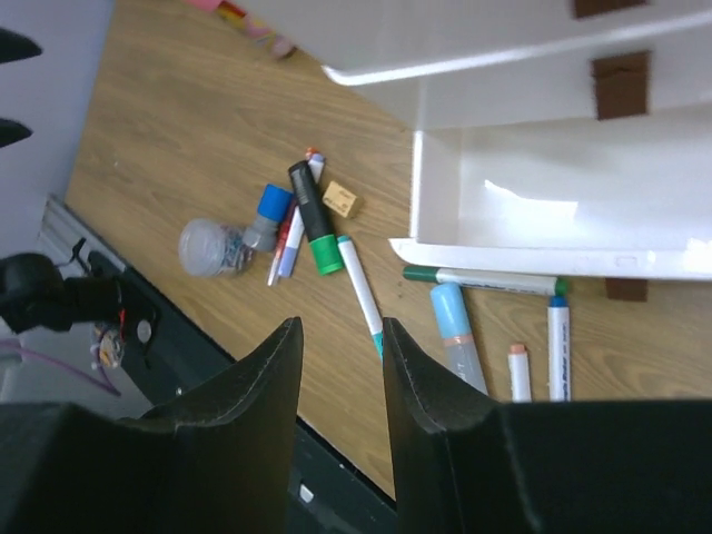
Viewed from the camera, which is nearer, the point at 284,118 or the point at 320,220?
the point at 320,220

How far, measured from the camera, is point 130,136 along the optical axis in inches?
24.27

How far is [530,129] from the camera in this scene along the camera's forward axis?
31.2 cm

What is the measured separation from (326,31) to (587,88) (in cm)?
11.7

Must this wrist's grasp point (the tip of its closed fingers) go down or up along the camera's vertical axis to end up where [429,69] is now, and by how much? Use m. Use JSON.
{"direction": "up", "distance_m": 0.109}

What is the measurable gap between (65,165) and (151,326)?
0.407 m

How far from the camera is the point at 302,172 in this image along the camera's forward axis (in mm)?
398

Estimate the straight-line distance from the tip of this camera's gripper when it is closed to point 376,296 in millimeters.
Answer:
232

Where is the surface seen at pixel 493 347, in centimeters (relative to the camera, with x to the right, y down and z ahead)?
(9.9, 5.8, 32.3)

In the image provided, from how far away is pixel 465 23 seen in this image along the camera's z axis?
0.162 meters

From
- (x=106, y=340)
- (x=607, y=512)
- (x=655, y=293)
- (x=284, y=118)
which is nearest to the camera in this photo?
(x=607, y=512)

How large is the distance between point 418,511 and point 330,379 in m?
0.343

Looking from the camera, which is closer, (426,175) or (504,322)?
(426,175)

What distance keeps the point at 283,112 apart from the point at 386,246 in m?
0.191

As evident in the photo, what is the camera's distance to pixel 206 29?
1.736 ft

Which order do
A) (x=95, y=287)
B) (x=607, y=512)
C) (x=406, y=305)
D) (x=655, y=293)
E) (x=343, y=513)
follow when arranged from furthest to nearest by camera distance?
(x=95, y=287) > (x=343, y=513) > (x=406, y=305) > (x=655, y=293) > (x=607, y=512)

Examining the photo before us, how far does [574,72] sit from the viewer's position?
0.179m

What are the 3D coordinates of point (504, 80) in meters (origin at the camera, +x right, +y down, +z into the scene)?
(0.065, -0.084, 0.194)

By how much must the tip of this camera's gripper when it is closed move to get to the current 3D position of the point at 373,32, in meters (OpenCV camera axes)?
(0.012, -0.115, 0.027)

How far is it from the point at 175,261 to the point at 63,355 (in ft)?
1.109

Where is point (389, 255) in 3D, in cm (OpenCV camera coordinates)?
(2.6, -1.2, 37.5)

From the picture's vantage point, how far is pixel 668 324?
0.867ft

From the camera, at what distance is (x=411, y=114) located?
24.8 cm

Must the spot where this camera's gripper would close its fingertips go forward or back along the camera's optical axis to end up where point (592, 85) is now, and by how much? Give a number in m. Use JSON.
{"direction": "forward", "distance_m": 0.038}

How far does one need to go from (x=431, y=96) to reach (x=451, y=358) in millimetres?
189

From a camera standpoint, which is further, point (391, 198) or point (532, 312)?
point (391, 198)

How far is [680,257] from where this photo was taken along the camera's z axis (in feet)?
0.642
